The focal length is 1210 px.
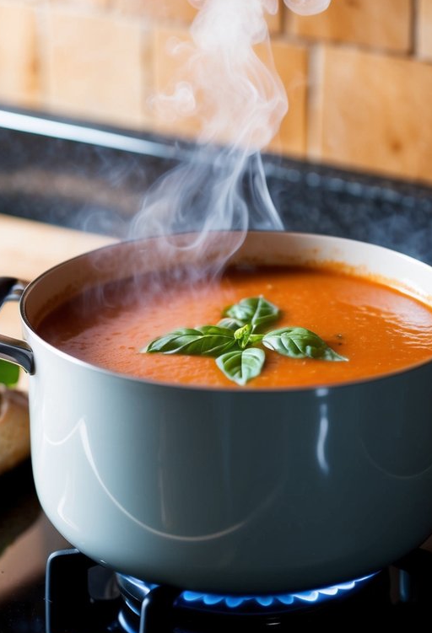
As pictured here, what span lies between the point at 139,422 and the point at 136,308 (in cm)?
25

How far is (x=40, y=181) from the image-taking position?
1572 mm

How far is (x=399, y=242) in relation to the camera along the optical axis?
52.0 inches

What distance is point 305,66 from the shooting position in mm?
1371

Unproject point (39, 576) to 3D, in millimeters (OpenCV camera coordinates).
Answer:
(-138, 204, 952)

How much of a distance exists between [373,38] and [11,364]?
54 cm

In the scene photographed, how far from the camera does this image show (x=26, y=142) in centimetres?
156

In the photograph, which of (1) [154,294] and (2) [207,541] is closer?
(2) [207,541]

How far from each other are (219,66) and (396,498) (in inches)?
30.8

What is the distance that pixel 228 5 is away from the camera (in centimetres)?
138

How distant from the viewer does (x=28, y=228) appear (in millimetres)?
1550

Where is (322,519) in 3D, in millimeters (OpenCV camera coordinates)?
(65, 125, 746)

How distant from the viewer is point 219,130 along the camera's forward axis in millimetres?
1459

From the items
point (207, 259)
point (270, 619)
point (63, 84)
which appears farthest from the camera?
point (63, 84)

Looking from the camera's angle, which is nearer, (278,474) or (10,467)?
(278,474)

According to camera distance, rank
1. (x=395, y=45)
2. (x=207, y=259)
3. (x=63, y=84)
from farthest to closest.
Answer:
(x=63, y=84)
(x=395, y=45)
(x=207, y=259)

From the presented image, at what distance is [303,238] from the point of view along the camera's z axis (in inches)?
39.5

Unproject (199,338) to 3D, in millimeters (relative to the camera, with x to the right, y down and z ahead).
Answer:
(-11, 15, 844)

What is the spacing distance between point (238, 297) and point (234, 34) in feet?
1.63

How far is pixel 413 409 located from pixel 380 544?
0.09 m

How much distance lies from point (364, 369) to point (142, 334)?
0.18 meters

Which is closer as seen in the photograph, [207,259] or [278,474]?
[278,474]

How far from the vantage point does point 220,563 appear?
756mm
